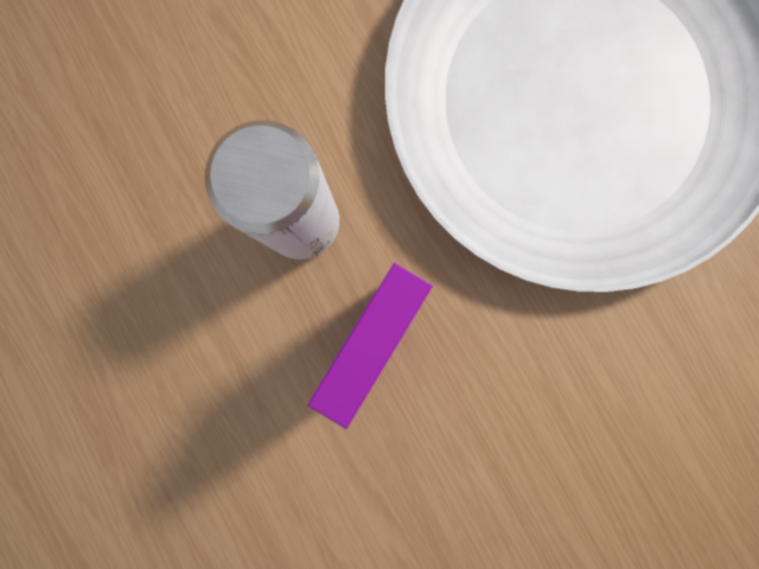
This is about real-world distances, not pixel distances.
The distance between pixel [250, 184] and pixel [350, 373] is 0.10m.
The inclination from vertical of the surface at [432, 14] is 64 deg.
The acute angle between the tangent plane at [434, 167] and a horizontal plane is 23 deg.
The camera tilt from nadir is 3 deg.
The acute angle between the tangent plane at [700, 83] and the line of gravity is 90 deg.
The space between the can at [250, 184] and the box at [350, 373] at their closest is 0.05m.
